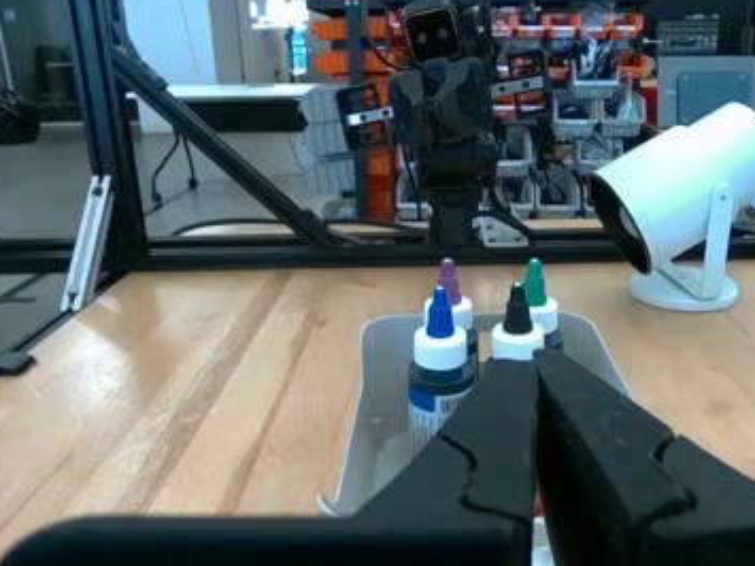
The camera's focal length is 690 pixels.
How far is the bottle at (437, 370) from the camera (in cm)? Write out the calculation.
True size ≈ 3.2 cm
Endpoints: (409, 370), (471, 370)
Apparent size = 471 − 409 = 62 px
Depth = focal length × true size ÷ apparent size = 690 × 3.2 ÷ 62 = 35.6 cm
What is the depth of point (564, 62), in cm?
228.5
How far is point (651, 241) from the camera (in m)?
0.599
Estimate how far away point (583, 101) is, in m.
2.299
